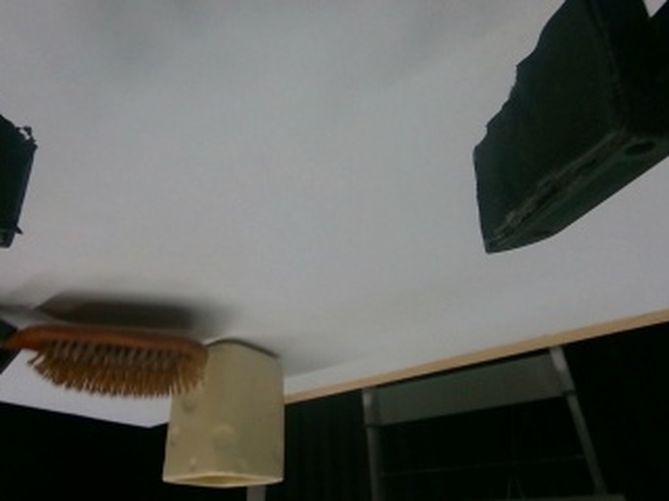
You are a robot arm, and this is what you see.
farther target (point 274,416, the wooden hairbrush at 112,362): point 274,416
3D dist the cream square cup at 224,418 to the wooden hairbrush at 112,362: 10.1 centimetres
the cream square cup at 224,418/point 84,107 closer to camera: point 84,107
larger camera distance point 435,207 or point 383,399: point 383,399
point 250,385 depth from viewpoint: 38.8 centimetres
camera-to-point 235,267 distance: 29.7 centimetres
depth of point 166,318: 35.9 centimetres
